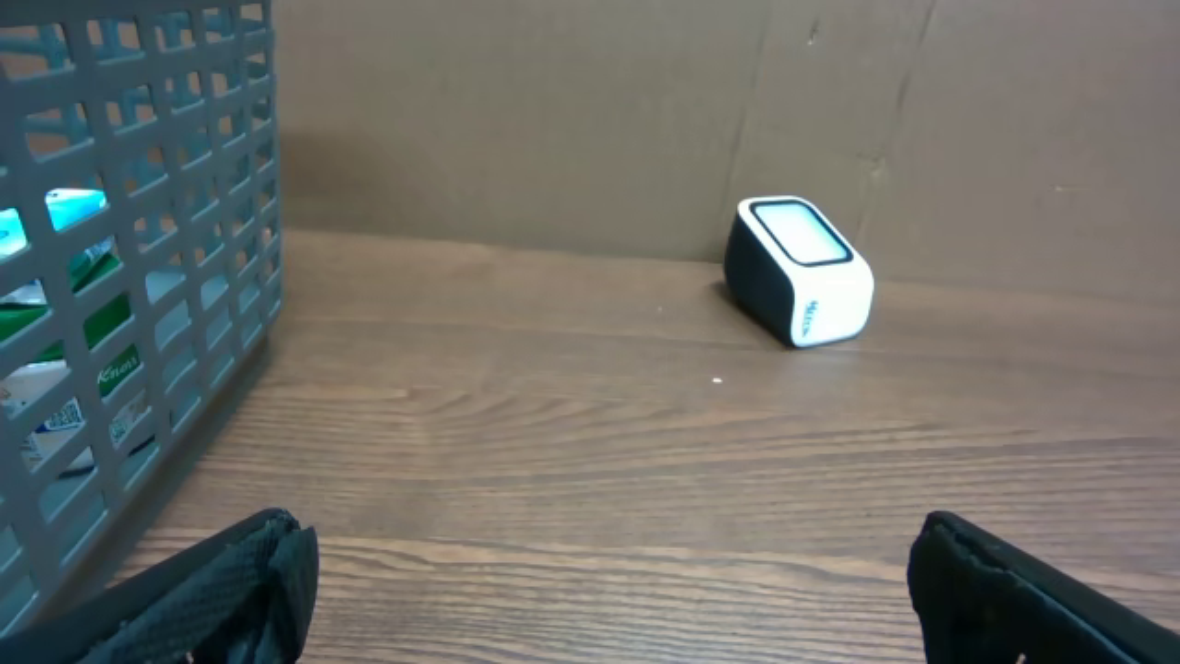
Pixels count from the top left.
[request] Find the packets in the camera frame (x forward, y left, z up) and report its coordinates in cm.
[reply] (23.3, 18.7, -1.6)
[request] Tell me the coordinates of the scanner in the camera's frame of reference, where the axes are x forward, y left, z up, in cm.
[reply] (47.5, -16.5, 4.8)
